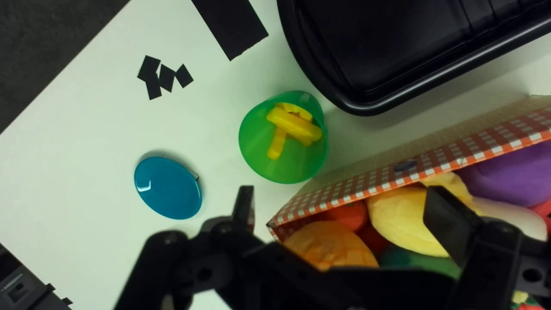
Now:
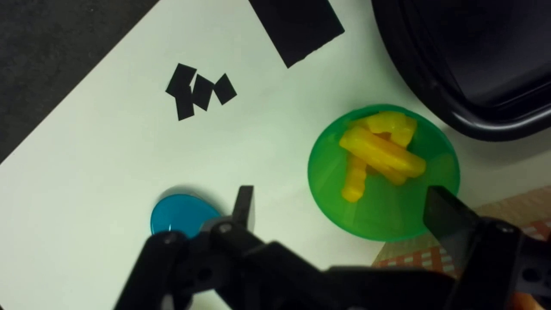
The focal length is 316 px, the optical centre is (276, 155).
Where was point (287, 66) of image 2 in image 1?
[229, 59]
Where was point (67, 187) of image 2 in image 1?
[61, 153]
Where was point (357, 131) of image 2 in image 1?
[277, 111]
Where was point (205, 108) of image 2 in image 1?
[169, 90]
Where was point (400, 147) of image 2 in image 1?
[307, 120]
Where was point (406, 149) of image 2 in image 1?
[310, 122]
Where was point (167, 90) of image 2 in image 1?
[138, 76]
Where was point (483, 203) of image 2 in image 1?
[369, 156]
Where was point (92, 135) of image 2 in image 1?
[79, 111]
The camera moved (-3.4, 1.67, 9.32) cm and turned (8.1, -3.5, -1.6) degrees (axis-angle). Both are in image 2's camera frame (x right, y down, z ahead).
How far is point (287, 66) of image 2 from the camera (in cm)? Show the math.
In image 1: (229, 59)
Lens distortion: small
With the camera's turn undone = (229, 59) rotated by (-8.1, 3.5, 1.6) degrees = (252, 106)
Disparity in y = 106 − 66 = 40 px
Pixels from centre = 106 − 155 = -49 px
Depth = (focal length × move down − pixels from centre × move ahead) ÷ disparity = (316 × 1.67 − (-49) × 9.32) ÷ 40 = (527.72 − (-456.68)) ÷ 40 = 984.4 ÷ 40 = 24.6 cm
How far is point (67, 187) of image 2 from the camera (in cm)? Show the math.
In image 1: (61, 153)
Lens distortion: small
With the camera's turn undone = (61, 153) rotated by (-8.1, 3.5, 1.6) degrees = (86, 192)
Disparity in x = 86 − 67 = 19 px
Pixels from centre = 86 − 276 = -190 px
Depth = (focal length × move right − pixels from centre × move ahead) ÷ disparity = (316 × (-3.4) − (-190) × 9.32) ÷ 19 = (-1074.4 − (-1770.8)) ÷ 19 = 696.4 ÷ 19 = 36.7 cm
